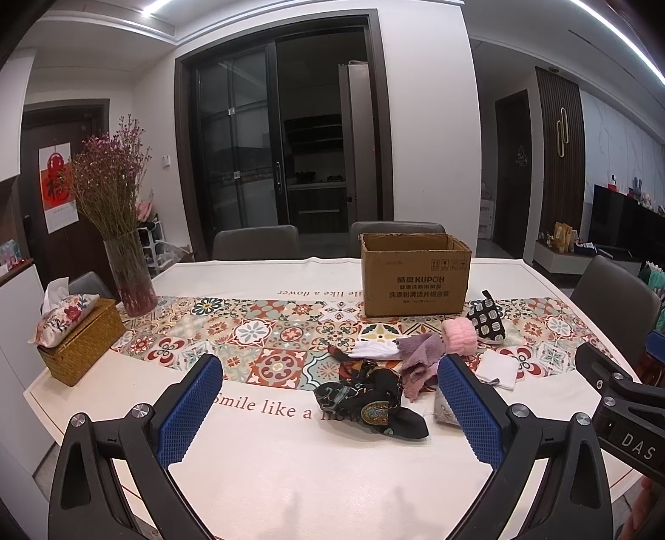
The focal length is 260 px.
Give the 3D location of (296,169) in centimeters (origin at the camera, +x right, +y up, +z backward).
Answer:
(-55.0, 153.3, -377.1)

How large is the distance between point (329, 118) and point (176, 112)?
229.7cm

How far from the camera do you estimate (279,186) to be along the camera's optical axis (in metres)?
1.746

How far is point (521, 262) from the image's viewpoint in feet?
2.667

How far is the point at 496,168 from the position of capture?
3070 millimetres

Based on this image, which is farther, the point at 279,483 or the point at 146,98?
the point at 146,98

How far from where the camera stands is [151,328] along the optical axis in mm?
560

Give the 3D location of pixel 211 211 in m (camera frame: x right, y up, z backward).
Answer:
(-0.974, 0.479, -1.929)

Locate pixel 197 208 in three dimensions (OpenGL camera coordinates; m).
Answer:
(-1.099, 0.514, -1.888)

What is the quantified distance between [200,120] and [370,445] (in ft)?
7.328

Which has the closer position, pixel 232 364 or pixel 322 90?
pixel 232 364

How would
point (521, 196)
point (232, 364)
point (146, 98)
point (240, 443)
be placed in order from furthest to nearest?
point (521, 196) → point (146, 98) → point (232, 364) → point (240, 443)

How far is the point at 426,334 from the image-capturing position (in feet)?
1.461

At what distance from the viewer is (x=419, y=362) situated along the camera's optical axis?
36.4 centimetres

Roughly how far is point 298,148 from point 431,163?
263.9 centimetres

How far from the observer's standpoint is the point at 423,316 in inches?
21.98

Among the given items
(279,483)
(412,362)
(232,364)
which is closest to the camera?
(279,483)

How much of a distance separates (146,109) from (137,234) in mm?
1866

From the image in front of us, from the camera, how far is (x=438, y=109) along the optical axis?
1306 millimetres

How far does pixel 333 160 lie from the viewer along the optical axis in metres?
3.605

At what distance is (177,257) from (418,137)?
1.928 metres

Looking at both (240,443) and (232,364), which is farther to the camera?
(232,364)

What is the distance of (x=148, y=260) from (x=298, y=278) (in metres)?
1.754
